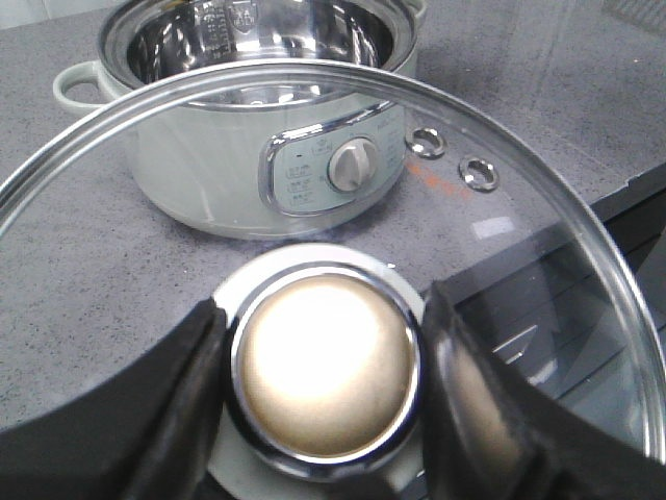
- depth of the spot at column 15, row 423
A. 0.152 m B. 0.312 m C. 0.638 m D. 1.304 m
- B
- What's the distance from my viewpoint to the spot at column 17, row 246?
A. 0.810 m B. 0.415 m
- B
- depth of the spot at column 90, row 418
A. 0.070 m B. 0.118 m
- A
- distance the spot at column 399, row 444 and the spot at column 17, row 246
A. 0.413 m B. 0.247 m C. 0.692 m
- A
- What distance separates the spot at column 399, row 444 from the camera?
A. 0.053 m B. 0.014 m C. 0.027 m D. 0.102 m
- D
- Judging from the image, how far is the spot at column 395, row 48 from the spot at column 596, row 238?
A. 0.248 m B. 0.160 m
- A
- does the camera sit more than 0.4 m from the spot at column 176, row 94
A. No B. Yes
- A
